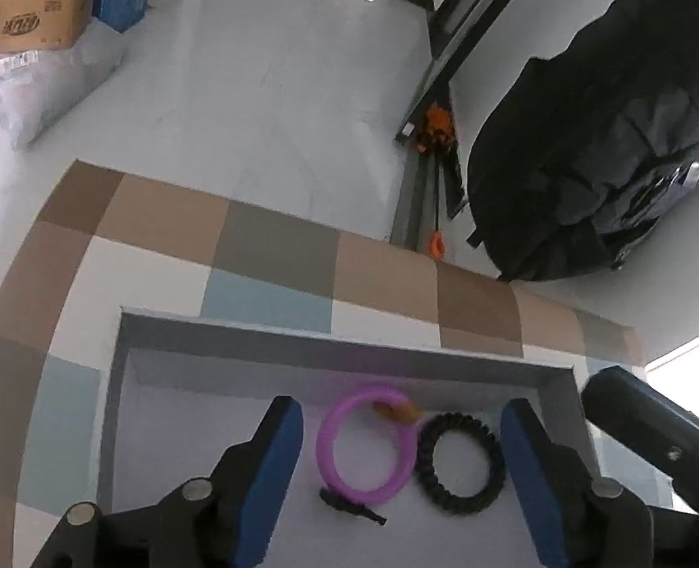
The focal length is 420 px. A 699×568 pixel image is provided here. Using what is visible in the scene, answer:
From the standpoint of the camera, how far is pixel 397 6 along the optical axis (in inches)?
69.50

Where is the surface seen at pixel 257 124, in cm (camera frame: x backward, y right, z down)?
(-90.1, -21.7, -36.5)

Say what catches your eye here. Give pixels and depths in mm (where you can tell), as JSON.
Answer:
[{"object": "table", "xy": [278, 249], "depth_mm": 214}, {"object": "grey tray", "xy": [128, 384]}, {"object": "small black clip", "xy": [352, 507], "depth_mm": 147}, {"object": "black coil hair band", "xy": [463, 471]}, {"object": "black bag", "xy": [637, 127], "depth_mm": 307}, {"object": "purple ring bracelet", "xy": [329, 452]}]

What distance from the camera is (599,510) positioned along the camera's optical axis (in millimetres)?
59

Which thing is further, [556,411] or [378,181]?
[378,181]

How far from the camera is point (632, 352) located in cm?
29.0

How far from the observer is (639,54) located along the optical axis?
30.4 centimetres

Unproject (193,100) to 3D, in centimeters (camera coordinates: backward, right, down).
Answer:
(-86.2, -37.2, -42.4)

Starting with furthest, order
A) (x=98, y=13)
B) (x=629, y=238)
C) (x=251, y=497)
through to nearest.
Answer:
(x=98, y=13)
(x=629, y=238)
(x=251, y=497)

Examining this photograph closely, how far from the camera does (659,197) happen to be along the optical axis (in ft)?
1.10

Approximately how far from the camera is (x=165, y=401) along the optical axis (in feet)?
0.49

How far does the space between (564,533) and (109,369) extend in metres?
0.11

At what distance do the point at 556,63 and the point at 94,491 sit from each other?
0.57m

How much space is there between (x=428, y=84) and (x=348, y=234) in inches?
34.22

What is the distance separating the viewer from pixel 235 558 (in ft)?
0.20

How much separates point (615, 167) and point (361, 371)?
0.36 meters

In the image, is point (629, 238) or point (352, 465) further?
point (629, 238)

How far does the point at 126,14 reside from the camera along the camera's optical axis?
2.784 feet
